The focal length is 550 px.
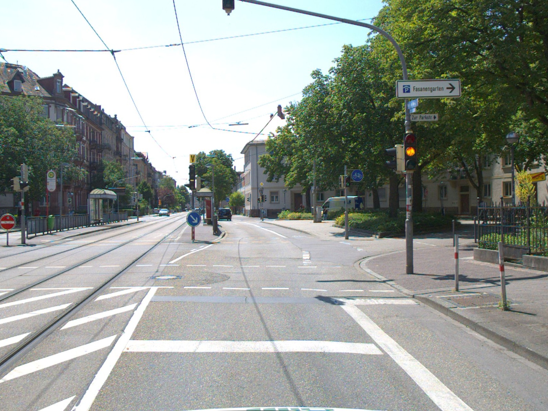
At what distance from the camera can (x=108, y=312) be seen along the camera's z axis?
26.1 ft

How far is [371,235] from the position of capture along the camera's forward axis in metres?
29.4

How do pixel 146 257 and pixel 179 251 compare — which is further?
pixel 179 251

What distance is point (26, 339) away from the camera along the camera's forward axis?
6.29 m

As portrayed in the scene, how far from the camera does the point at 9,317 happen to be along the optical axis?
299 inches

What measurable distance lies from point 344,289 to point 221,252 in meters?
9.87

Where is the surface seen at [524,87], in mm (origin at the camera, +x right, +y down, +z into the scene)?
(9648, -4333, 21531)

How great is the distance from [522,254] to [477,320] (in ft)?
19.0

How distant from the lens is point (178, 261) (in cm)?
1618

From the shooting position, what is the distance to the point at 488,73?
68.0ft

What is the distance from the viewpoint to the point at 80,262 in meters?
16.5

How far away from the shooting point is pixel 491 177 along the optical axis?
59.6 meters

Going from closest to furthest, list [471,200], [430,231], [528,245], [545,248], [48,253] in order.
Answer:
[545,248], [528,245], [48,253], [430,231], [471,200]

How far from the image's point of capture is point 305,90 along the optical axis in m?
33.8

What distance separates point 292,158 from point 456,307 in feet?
203

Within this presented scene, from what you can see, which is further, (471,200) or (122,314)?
(471,200)

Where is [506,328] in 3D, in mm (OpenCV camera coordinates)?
(2904, 1474, 7008)

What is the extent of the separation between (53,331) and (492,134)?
130ft

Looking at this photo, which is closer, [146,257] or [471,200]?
[146,257]

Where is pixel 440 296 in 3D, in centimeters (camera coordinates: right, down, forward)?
(285, 149, 956)

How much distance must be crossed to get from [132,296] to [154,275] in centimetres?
310

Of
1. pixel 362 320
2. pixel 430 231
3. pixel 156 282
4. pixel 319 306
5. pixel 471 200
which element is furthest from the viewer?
pixel 471 200

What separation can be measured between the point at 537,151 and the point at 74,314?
43.1 metres
